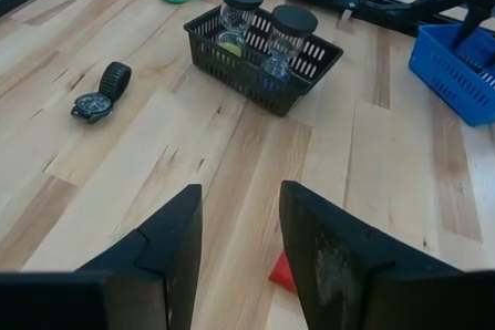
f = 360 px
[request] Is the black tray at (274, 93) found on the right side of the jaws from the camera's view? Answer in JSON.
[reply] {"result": true}
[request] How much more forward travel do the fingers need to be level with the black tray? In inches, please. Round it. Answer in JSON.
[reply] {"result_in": 11}
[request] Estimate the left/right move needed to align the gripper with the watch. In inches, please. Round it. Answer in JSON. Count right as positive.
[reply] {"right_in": -5}
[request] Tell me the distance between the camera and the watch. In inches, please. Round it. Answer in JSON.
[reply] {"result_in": 14}
